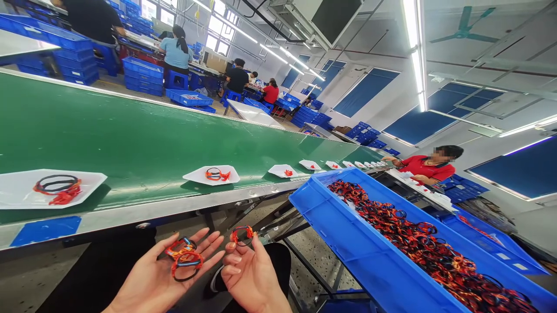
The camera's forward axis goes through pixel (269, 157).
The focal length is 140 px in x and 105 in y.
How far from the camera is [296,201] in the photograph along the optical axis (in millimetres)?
409

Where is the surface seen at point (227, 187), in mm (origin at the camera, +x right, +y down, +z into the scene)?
(-125, 117, 401)

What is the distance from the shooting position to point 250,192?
15.02 inches

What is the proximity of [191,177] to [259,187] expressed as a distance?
18.6 centimetres

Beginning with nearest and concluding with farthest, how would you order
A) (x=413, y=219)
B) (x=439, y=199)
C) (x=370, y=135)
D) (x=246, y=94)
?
(x=413, y=219) < (x=439, y=199) < (x=246, y=94) < (x=370, y=135)

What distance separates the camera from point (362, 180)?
1.991 feet

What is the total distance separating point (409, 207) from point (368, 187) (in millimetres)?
146

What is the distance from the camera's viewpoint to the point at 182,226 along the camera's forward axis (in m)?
0.833

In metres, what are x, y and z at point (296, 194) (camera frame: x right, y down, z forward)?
(0.080, 0.147, 0.409)

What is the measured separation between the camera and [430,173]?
162.5cm

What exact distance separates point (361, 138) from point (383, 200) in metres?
7.014

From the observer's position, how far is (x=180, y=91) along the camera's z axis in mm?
2367

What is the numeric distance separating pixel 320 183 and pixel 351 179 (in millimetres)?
383

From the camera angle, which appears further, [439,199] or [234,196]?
[439,199]

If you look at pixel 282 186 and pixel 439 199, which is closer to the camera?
pixel 282 186

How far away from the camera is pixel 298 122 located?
4837 millimetres

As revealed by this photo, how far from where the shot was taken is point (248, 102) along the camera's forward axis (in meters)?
2.850

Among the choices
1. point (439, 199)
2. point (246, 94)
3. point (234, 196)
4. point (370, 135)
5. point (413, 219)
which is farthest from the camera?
point (370, 135)

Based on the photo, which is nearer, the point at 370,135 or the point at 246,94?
the point at 246,94

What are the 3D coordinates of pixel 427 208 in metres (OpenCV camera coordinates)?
(1.797, 0.773, 1.544)

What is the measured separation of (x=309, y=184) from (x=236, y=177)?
0.674 ft

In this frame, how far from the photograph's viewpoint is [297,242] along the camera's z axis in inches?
42.09

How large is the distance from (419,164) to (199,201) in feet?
8.107
